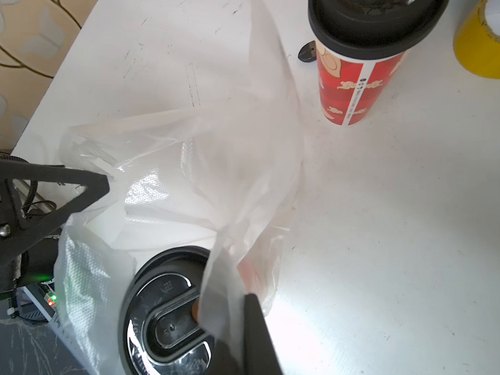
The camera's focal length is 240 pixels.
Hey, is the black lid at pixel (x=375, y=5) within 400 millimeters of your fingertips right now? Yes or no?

yes

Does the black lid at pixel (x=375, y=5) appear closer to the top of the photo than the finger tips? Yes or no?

yes

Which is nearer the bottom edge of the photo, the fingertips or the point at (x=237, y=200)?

the fingertips

